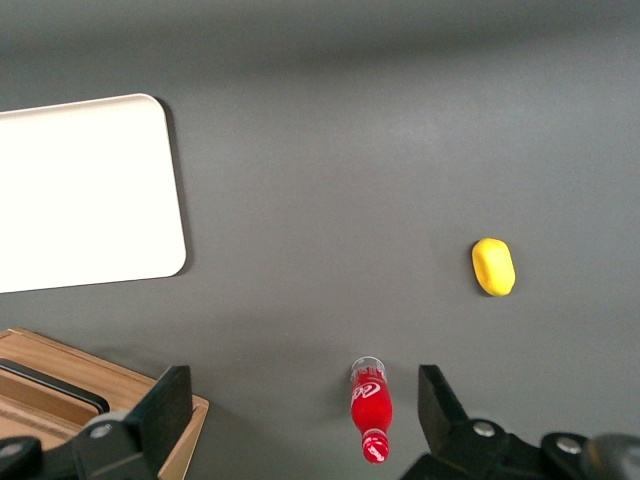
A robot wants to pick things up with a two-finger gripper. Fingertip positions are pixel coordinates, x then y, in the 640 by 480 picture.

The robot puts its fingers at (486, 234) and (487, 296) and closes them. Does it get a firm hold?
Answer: Yes

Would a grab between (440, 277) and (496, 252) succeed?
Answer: No

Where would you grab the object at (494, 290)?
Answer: [[463, 272], [517, 256]]

